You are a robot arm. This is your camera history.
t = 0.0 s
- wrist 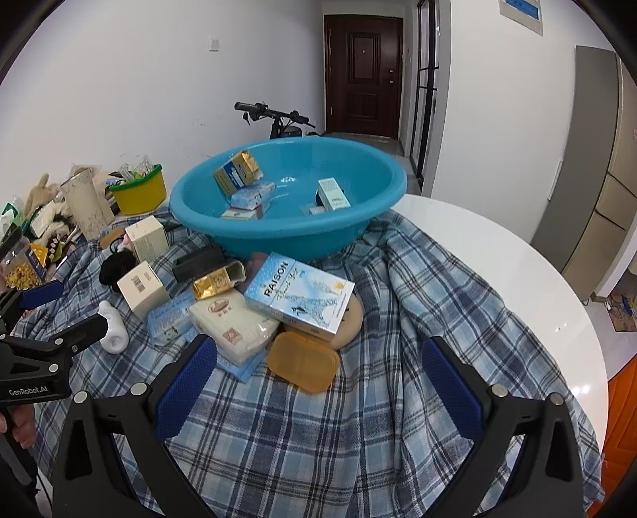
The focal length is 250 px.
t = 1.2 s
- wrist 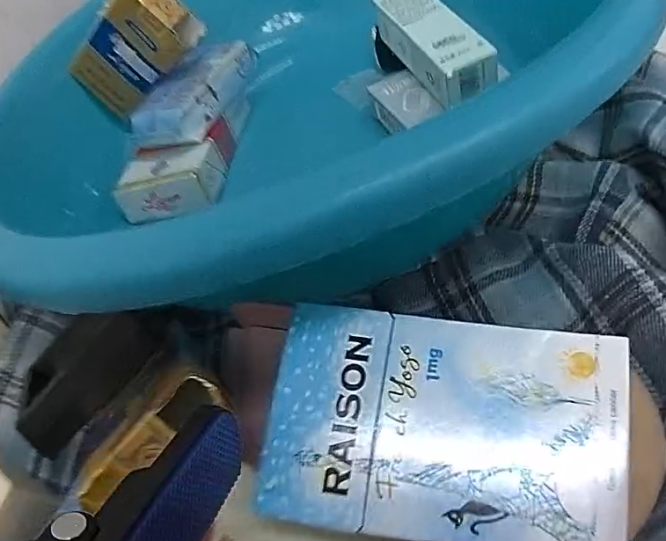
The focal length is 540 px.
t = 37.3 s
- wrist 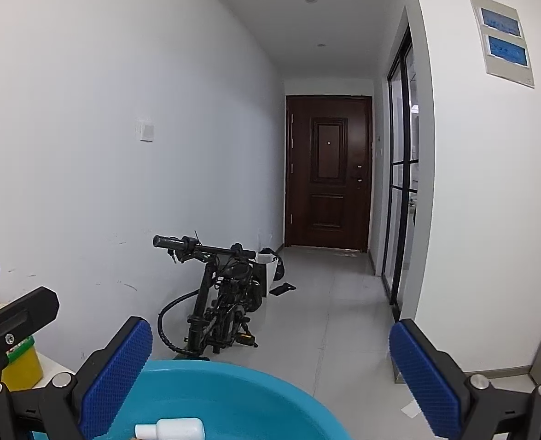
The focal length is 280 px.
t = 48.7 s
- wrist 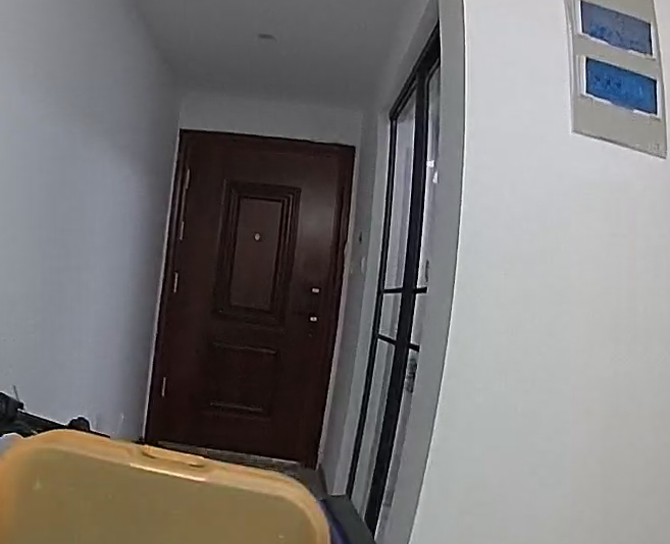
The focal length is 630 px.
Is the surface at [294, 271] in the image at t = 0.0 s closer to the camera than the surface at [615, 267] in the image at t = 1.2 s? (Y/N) N
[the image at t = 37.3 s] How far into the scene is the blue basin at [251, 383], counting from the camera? Roughly 29.8 cm
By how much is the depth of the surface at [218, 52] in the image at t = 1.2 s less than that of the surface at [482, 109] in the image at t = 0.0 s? 65.0 cm
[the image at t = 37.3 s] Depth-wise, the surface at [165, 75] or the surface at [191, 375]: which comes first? The surface at [191, 375]
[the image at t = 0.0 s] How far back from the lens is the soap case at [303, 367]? Roughly 19.6 cm
